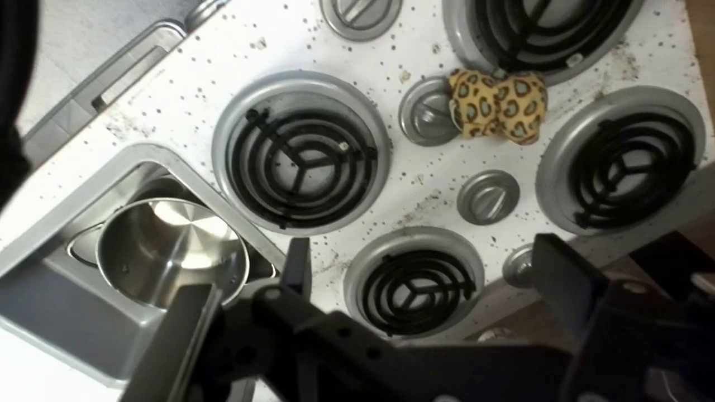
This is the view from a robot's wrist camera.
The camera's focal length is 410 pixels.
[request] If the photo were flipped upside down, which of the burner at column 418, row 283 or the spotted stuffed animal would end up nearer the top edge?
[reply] the burner
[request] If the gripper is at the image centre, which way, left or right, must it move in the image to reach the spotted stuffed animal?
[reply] right
